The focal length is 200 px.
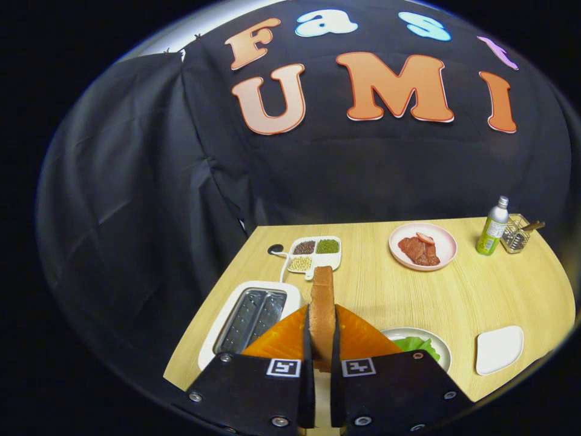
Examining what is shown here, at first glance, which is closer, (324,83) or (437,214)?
(324,83)

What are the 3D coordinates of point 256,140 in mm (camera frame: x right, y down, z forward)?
(-150, -366, 764)

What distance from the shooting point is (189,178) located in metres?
0.805

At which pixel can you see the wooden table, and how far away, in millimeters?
[474, 290], 276 millimeters

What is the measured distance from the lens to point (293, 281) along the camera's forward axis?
48.6 centimetres

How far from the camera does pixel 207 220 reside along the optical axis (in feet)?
2.956

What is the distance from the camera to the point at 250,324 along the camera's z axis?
0.235 m

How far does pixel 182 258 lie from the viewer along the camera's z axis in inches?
32.10

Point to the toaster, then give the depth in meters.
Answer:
(250,318), 0.245 meters

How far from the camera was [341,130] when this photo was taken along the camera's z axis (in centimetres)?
60.1

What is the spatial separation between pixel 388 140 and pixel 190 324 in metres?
0.871

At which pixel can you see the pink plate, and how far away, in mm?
[446,246], 432 mm

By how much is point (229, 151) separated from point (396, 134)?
0.695 meters

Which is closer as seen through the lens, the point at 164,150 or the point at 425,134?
the point at 425,134

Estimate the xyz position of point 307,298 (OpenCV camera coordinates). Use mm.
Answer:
(34, 214, 423)

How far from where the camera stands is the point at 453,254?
384mm

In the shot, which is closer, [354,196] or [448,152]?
[448,152]

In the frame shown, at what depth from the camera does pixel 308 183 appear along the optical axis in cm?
78.7

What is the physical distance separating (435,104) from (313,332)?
0.719m

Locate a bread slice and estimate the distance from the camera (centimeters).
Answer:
[322, 303], 11.7 centimeters

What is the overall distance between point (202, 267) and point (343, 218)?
2.386 feet
